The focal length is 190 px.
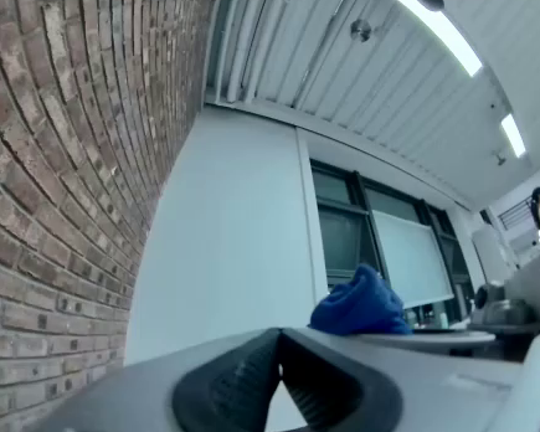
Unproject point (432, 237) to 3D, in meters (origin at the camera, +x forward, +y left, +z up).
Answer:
(2.394, -2.576, -0.286)

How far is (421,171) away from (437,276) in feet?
5.370

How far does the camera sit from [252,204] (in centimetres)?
128.4

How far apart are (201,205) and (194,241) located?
0.252 m

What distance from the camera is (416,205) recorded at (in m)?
2.771

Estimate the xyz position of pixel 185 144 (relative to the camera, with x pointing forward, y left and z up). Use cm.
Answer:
(139.0, 66.5, 57.6)

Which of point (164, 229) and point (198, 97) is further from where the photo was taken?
point (198, 97)

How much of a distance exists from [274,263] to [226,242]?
317 millimetres

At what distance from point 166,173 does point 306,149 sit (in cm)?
128.8

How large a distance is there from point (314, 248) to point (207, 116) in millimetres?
1551

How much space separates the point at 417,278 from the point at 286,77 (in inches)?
107.97

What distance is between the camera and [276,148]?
1698mm

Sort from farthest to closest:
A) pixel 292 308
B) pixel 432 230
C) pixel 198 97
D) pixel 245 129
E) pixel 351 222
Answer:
pixel 432 230 → pixel 351 222 → pixel 245 129 → pixel 198 97 → pixel 292 308

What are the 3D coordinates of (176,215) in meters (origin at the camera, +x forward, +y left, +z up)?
(1.064, 0.560, 0.011)

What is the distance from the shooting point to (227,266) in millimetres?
1003

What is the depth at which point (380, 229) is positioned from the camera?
6.878 feet

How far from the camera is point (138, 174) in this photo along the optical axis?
0.740 m

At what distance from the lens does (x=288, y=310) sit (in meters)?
0.972

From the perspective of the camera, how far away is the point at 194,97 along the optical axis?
1.324 metres

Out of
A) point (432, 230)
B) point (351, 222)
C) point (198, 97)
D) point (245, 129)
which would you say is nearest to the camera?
point (198, 97)

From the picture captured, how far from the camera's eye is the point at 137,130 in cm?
65.1

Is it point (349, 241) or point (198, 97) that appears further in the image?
point (349, 241)
